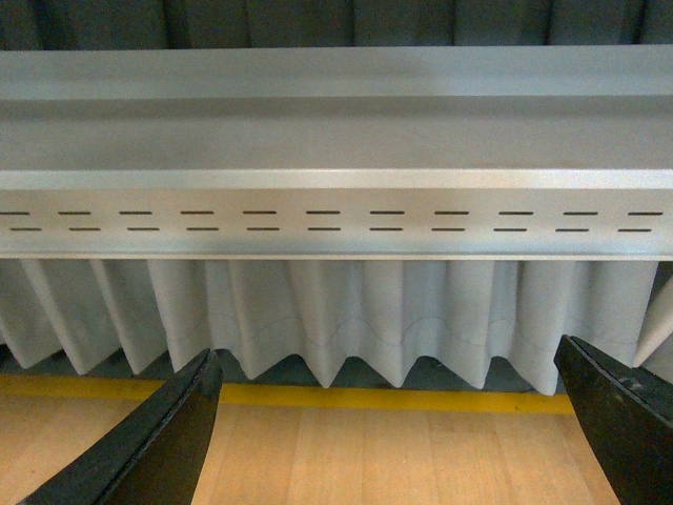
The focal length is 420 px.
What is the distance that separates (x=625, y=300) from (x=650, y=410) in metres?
0.73

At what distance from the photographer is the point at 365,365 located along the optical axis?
0.82 metres

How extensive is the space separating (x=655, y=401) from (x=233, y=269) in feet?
2.20

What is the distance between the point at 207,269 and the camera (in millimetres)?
768

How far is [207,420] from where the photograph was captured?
0.291ft

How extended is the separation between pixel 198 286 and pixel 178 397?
2.391ft

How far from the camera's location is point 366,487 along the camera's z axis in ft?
2.14

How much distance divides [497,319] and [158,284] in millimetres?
608

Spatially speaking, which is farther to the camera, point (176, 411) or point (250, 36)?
point (250, 36)

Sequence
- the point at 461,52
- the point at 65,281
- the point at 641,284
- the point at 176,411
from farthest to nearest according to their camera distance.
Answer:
the point at 65,281 → the point at 641,284 → the point at 461,52 → the point at 176,411

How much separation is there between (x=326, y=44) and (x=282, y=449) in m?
0.63

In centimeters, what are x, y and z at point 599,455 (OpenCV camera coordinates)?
(5.4, 4.1, 8.5)

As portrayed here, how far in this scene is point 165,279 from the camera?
70.4cm

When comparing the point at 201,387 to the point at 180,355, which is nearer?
the point at 201,387

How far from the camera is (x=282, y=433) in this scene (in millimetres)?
728

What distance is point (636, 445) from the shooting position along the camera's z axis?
0.07 metres

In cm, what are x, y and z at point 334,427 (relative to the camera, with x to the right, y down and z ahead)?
(-0.4, 30.0, 73.6)

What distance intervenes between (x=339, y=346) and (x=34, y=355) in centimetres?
52.7

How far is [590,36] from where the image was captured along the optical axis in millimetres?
543

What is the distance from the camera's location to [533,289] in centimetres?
70.8

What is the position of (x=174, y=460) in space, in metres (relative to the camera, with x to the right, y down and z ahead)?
(-0.030, 0.037, 0.076)

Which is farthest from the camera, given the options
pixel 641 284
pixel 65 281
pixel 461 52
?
pixel 65 281

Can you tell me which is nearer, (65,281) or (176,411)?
(176,411)
